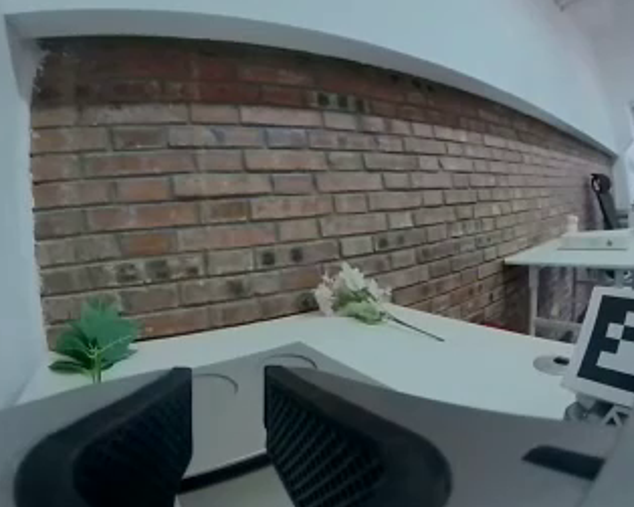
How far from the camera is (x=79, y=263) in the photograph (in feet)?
1.58

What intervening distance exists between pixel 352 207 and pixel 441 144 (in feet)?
1.65

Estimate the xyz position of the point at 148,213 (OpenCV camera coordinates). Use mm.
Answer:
(-344, -81, 557)

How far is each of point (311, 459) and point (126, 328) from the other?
19.59 inches

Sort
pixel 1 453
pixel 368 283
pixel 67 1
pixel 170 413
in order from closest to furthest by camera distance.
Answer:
1. pixel 1 453
2. pixel 170 413
3. pixel 67 1
4. pixel 368 283

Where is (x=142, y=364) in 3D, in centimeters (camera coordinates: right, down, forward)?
(-28.8, 20.2, 45.5)

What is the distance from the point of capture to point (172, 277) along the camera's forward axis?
0.59m

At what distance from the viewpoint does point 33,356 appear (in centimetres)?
38.1

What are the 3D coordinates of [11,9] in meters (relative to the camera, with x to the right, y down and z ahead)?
(-0.505, -0.432, 0.251)

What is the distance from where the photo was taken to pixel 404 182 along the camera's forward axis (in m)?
0.97

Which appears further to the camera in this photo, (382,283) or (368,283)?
(382,283)

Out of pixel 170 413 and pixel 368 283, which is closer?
pixel 170 413

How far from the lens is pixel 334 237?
818 millimetres

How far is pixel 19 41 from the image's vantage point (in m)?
0.32

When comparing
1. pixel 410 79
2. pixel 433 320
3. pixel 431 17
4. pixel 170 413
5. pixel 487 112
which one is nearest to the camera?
pixel 170 413

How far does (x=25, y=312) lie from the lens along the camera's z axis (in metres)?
0.38

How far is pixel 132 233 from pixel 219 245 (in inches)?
7.55

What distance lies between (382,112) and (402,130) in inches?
3.83

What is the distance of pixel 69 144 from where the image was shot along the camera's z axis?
17.90 inches

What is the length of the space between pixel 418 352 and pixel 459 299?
0.72 meters

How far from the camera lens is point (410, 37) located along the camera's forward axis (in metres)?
0.78

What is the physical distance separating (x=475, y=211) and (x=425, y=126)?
402 mm

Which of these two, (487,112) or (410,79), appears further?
(487,112)
